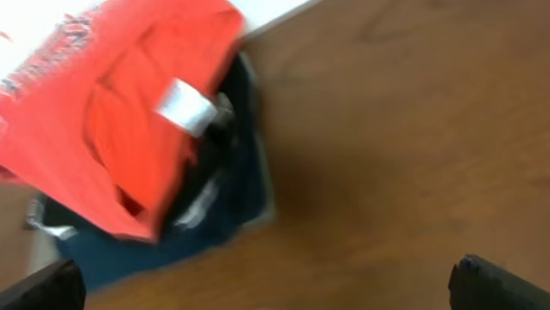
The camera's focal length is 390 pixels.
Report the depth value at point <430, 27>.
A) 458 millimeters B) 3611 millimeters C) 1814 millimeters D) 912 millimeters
A
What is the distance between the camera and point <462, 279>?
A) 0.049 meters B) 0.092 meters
B
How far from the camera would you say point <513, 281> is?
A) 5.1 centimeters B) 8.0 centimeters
B
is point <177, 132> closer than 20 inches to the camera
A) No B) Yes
B
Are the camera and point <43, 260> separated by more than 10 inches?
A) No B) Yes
B
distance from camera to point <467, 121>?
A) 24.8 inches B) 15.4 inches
B
